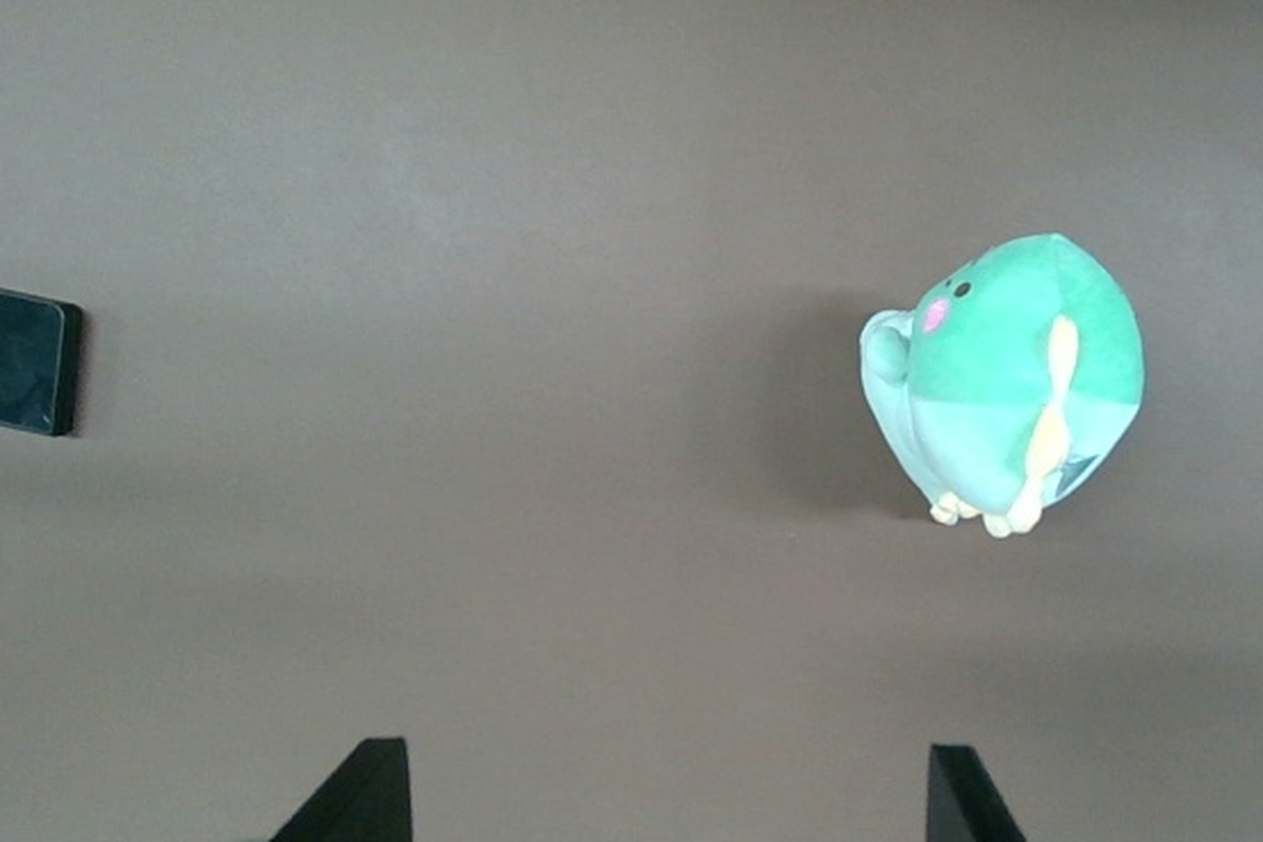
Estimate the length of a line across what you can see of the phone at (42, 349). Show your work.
True size ≈ 8.6 cm
Edges: (42, 297), (42, 434)
Size in pixels = 434 - 297 = 137 px
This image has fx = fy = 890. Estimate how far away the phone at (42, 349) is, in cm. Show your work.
Depth = focal length * true size / size in pixels = 890 * 8.6 / 137 = 55.9 cm
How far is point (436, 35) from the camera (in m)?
0.53
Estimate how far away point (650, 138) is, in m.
0.54
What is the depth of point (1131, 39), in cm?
52.2
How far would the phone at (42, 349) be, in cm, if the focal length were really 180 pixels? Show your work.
Depth = focal length * true size / size in pixels = 180 * 8.6 / 137 = 11.3 cm
